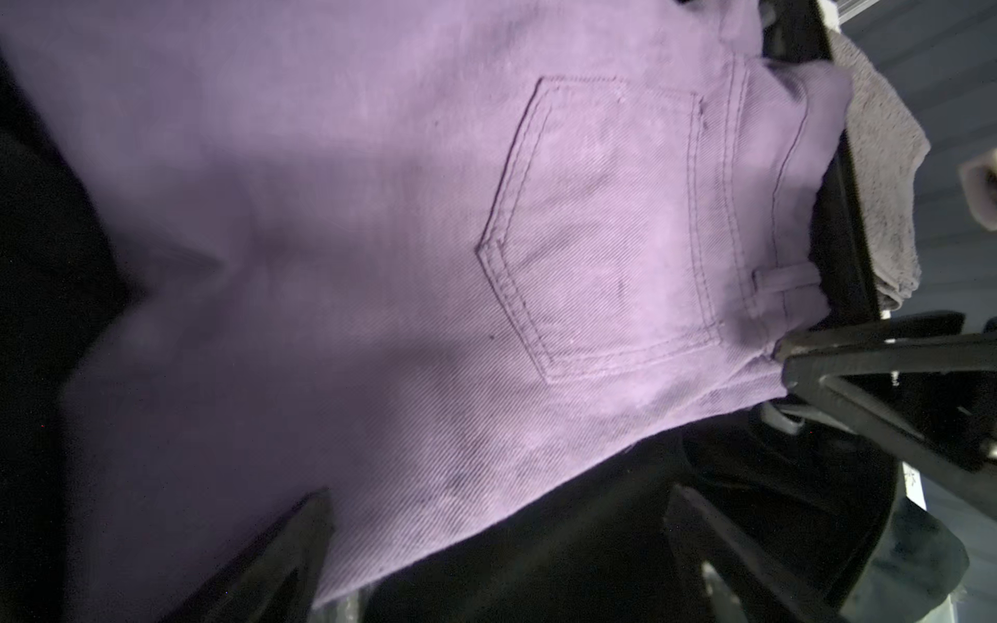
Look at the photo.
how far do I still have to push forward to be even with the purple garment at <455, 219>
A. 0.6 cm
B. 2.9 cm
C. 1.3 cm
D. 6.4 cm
D
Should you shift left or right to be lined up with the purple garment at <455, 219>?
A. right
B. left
B
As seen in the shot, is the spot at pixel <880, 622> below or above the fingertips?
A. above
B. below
B
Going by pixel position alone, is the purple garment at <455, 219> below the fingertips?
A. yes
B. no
B
